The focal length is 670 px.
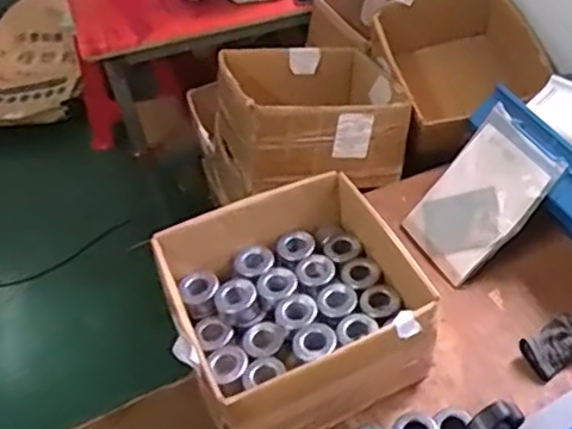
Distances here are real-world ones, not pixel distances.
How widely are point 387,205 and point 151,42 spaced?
29.98 inches

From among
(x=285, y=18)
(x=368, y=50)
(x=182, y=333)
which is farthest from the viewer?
(x=285, y=18)

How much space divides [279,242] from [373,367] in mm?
307

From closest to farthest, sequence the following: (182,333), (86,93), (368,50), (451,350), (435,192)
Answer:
1. (182,333)
2. (451,350)
3. (435,192)
4. (368,50)
5. (86,93)

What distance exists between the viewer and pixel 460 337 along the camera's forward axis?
1.058 metres

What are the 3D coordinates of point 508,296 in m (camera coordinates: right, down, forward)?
(0.369, 0.139, 1.093)

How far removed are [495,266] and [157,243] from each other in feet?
1.778

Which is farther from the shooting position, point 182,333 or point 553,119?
point 553,119

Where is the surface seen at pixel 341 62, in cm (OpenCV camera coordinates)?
(12.3, -34.1, 150.2)

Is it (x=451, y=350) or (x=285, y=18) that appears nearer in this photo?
(x=451, y=350)

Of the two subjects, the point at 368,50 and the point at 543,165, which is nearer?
the point at 543,165

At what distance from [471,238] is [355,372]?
343 mm

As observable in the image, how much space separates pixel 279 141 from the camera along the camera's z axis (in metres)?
1.222

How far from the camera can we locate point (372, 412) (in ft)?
3.286

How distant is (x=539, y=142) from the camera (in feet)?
3.515

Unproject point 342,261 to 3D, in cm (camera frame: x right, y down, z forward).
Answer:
(9.2, 7.6, 109.7)

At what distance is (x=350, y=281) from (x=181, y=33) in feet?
3.076

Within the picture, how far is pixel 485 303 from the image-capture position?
1.090 meters

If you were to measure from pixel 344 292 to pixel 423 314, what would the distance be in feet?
0.617

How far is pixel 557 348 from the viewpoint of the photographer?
0.988m

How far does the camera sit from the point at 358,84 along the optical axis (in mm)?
1524

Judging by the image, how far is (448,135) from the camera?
1282mm

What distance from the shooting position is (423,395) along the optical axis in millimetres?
1000
